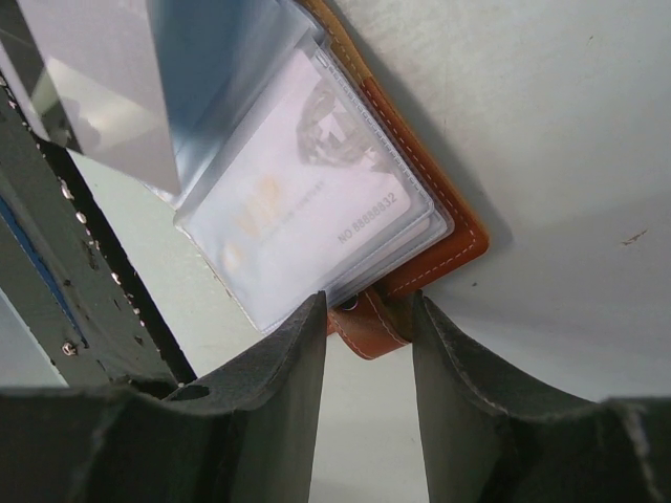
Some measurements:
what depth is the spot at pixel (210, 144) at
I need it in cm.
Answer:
The spot at pixel (210, 144) is at a depth of 15.3 cm.
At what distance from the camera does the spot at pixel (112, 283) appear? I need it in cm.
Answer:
Along the camera's viewing axis, the spot at pixel (112, 283) is 24.0 cm out.
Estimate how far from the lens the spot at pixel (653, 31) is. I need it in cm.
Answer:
The spot at pixel (653, 31) has a depth from the camera of 9.0 cm.
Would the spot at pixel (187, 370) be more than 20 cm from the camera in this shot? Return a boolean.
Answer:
true
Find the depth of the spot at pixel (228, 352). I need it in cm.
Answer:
Looking through the camera, the spot at pixel (228, 352) is about 22.1 cm away.
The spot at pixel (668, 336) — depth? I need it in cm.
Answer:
From the lens, the spot at pixel (668, 336) is about 11.6 cm away.
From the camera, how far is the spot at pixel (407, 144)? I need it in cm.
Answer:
The depth of the spot at pixel (407, 144) is 12.0 cm.
